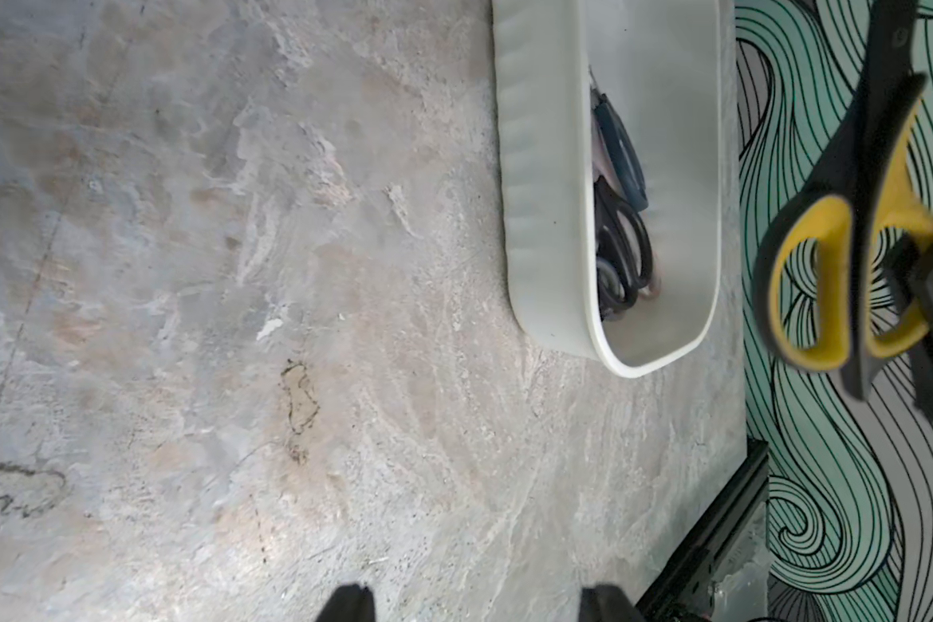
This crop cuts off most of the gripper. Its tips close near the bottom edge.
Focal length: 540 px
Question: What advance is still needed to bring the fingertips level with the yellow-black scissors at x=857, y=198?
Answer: ~11.2 centimetres

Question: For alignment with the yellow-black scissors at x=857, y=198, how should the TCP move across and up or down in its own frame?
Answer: 12.6 centimetres to the right and 3.8 centimetres up

